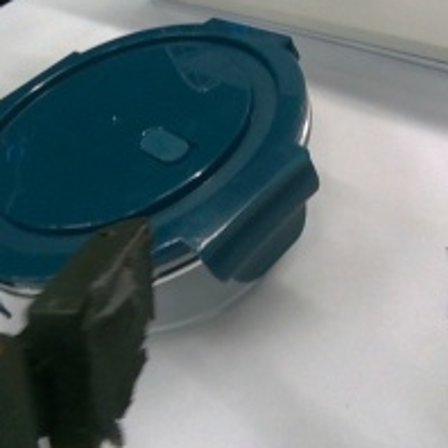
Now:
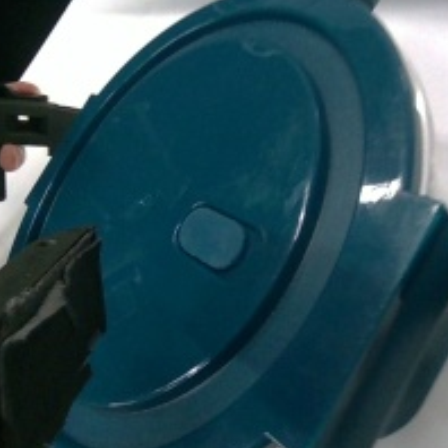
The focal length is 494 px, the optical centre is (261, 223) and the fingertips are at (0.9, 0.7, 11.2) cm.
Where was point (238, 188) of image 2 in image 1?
[189, 124]
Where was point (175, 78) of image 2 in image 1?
[153, 58]
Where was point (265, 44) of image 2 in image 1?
[225, 57]
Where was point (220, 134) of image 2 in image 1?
[181, 97]
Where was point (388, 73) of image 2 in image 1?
[298, 92]
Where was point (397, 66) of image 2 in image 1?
[303, 93]
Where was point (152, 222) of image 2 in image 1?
[121, 132]
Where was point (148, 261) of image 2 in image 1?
[114, 153]
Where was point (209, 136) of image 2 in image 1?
[172, 97]
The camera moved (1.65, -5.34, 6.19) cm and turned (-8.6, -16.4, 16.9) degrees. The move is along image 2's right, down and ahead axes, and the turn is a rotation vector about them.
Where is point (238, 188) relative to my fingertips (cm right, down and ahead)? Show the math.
In image 1: (189, 124)
Lens distortion: small
Corrected for the turn = (189, 124) rotated by (8.6, 16.4, -16.9) degrees = (292, 51)
Parallax in y = 51 − 188 = -137 px
Pixels from centre = 51 − 223 = -172 px
Depth = (focal length × move down − pixels from centre × move ahead) ÷ parallax = (494 × (-5.34) − (-172) × 6.19) ÷ (-137) = (-2637.96 − (-1064.68)) ÷ (-137) = -1573.28 ÷ (-137) = 11.5 cm
Right of the camera = (x − centre x) × depth ÷ focal length = (238 − 261) × 11.5 ÷ 494 = -0.5 cm
Down from the camera = (y − centre y) × depth ÷ focal length = (188 − 223) × 11.5 ÷ 494 = -0.8 cm
Offset = (right, down, depth) − fingertips = (-0.5, -0.8, 11.5) − (0.9, 0.7, 11.2) = (-1.4, -1.5, 0.3) cm
Is that point where the fingertips would close? maybe
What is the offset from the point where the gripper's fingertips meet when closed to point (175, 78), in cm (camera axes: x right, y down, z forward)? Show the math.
In image 1: (153, 58)
Lens distortion: small
Corrected for the turn = (153, 58) rotated by (8.6, 16.4, -16.9) degrees = (237, -2)
Parallax in y = -2 − 78 = -80 px
Pixels from centre = -2 − 223 = -225 px
Depth = (focal length × move down − pixels from centre × move ahead) ÷ parallax = (494 × (-5.34) − (-225) × 6.19) ÷ (-80) = (-2637.96 − (-1392.75)) ÷ (-80) = -1245.21 ÷ (-80) = 15.6 cm
Right of the camera = (x − centre x) × depth ÷ focal length = (175 − 261) × 15.6 ÷ 494 = -2.7 cm
Down from the camera = (y − centre y) × depth ÷ focal length = (78 − 223) × 15.6 ÷ 494 = -4.6 cm
Offset = (right, down, depth) − fingertips = (-2.7, -4.6, 15.6) − (0.9, 0.7, 11.2) = (-3.6, -5.3, 4.4) cm
Is that point where the fingertips would close? no
